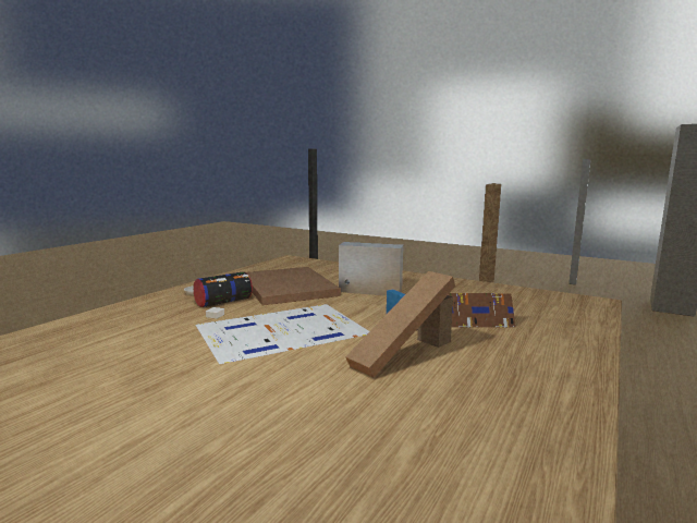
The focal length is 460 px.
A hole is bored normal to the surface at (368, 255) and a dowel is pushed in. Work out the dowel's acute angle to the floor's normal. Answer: 90 degrees.
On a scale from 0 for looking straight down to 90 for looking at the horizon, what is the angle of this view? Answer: 77 degrees.
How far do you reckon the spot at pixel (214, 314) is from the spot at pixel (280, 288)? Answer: 20.2 centimeters.
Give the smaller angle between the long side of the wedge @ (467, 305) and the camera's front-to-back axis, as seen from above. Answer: 90 degrees.
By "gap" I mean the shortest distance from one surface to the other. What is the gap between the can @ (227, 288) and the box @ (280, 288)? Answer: 1.2 centimeters.
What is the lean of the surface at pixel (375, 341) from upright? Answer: 63 degrees.
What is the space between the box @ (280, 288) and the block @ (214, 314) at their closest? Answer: 9.7 centimeters.
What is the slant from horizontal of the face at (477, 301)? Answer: 56 degrees.
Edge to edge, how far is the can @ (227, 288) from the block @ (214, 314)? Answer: 3.3 centimeters.
